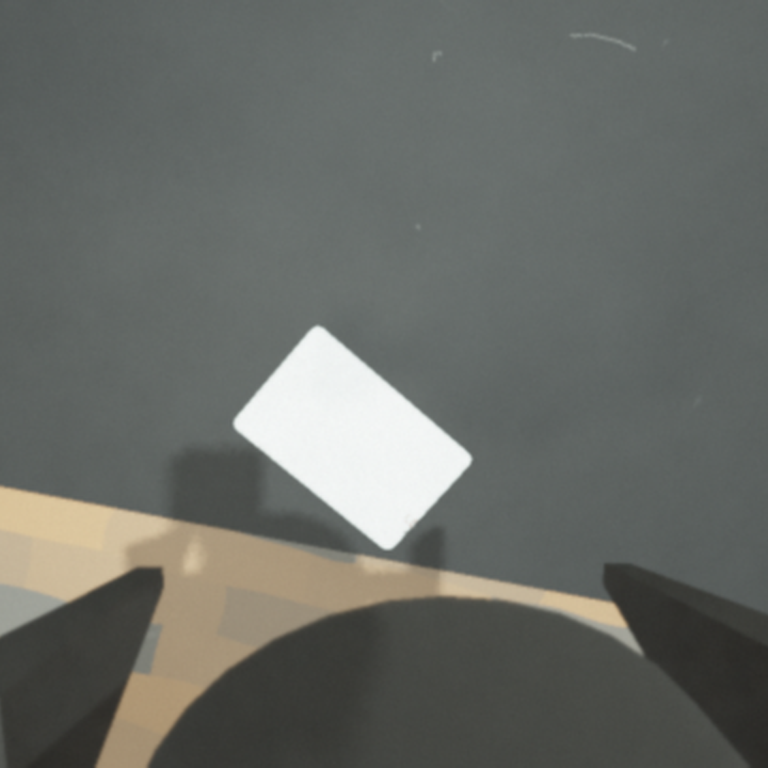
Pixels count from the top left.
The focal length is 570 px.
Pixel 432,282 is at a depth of 22.9 cm.
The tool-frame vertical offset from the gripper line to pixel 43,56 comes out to 14.4 cm up.
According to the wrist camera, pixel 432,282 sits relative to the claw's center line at 6.1 cm up.
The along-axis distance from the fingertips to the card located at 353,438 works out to 11.8 cm.
